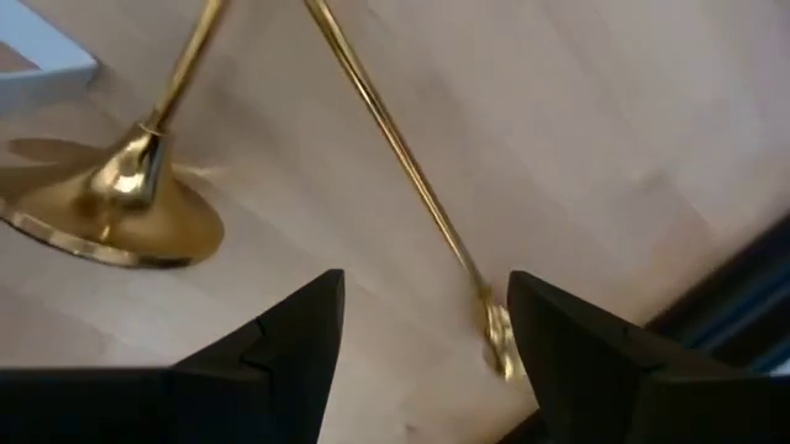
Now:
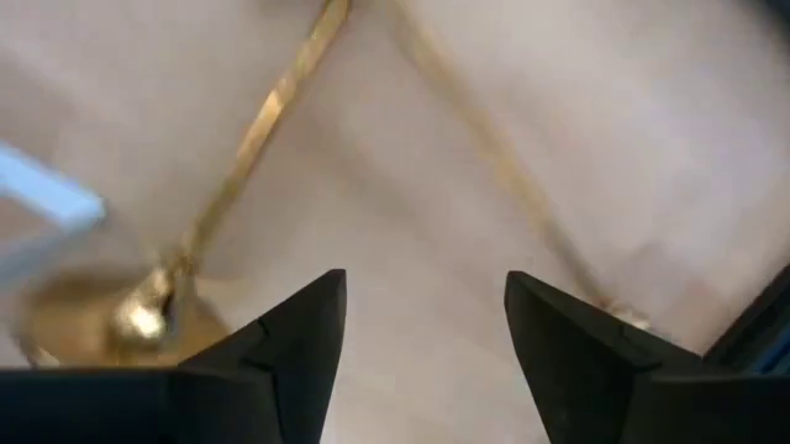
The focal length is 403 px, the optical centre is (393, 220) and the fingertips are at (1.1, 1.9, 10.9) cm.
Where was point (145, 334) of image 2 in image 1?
[124, 190]
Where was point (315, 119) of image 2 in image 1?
out of view
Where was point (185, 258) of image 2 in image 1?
[161, 113]
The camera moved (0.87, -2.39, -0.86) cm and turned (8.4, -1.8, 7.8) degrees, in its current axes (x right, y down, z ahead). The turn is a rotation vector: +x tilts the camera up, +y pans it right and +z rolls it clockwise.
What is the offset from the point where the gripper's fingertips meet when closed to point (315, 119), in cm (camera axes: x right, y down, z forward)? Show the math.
In image 1: out of view, so can't triangulate
Depth ≈ 16.0 cm
Right of the camera = (x - centre x) × depth / focal length = (315 - 393) × 16.0 / 403 = -3.1 cm
Down from the camera = (y - centre y) × depth / focal length = (119 - 220) × 16.0 / 403 = -4.0 cm
Offset = (right, down, depth) - fingertips = (-3.1, -4.0, 16.0) - (1.1, 1.9, 10.9) = (-4.2, -5.9, 5.1) cm
Between the fingers? no
